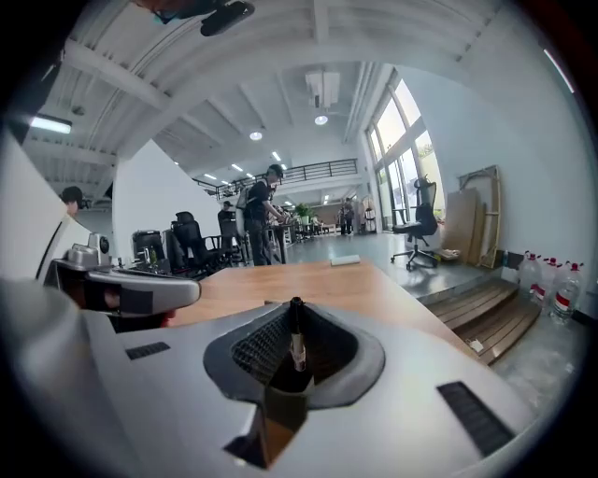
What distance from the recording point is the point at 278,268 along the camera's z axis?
0.88 m

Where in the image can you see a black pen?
(295, 337)

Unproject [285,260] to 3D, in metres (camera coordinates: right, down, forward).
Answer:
(-0.181, 0.309, 1.736)

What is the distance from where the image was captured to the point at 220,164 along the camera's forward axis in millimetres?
5918

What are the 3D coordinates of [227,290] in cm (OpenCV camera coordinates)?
(-34.4, 26.0, 60.3)

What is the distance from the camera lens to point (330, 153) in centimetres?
564.5

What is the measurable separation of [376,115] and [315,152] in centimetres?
288.6

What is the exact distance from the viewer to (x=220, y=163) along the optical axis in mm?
5904

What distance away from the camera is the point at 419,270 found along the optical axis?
138.2 cm

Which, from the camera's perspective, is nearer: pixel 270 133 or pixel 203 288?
pixel 203 288

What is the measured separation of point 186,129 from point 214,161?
83.66 inches

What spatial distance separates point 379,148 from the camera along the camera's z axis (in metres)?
3.89

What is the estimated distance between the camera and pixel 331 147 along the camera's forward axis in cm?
560.1

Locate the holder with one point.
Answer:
(291, 381)

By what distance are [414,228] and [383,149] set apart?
372.1 cm

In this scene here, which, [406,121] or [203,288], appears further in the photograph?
[406,121]

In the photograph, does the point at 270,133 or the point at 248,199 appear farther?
the point at 270,133

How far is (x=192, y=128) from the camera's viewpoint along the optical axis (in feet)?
12.94

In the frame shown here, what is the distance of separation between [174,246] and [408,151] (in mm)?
6028
